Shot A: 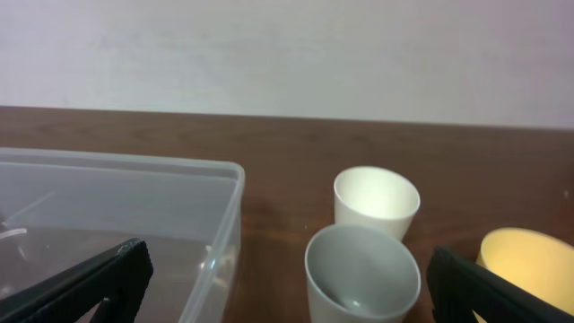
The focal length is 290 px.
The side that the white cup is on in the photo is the right.
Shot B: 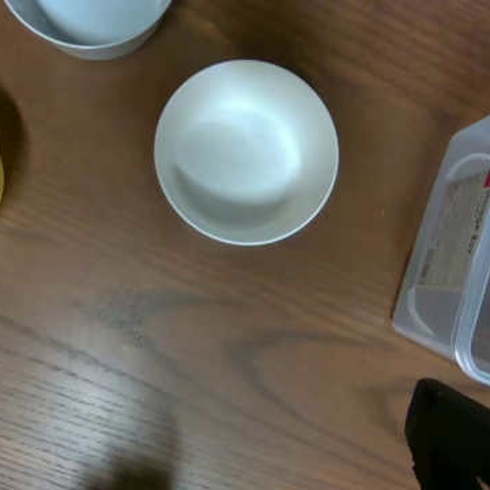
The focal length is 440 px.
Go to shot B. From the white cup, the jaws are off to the right as seen in the photo.
